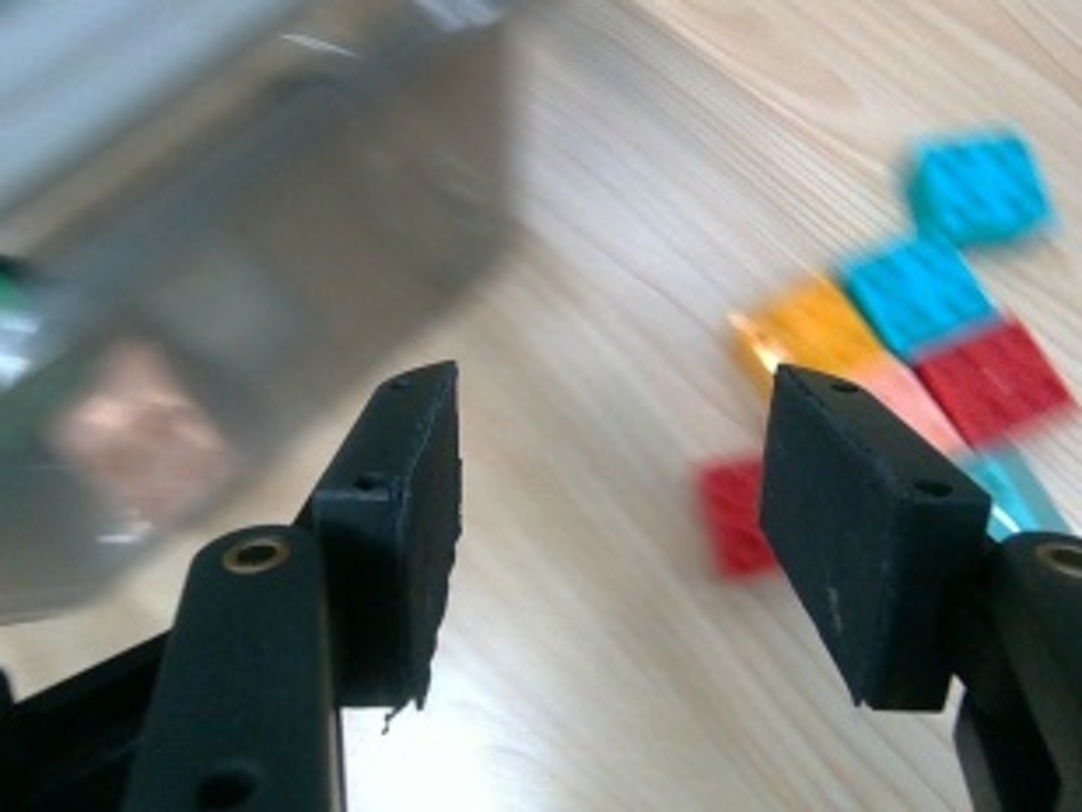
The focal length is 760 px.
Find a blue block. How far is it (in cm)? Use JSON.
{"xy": [912, 285], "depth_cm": 21.6}
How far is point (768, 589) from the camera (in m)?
0.212
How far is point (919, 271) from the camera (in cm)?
21.7
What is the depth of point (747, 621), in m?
0.210
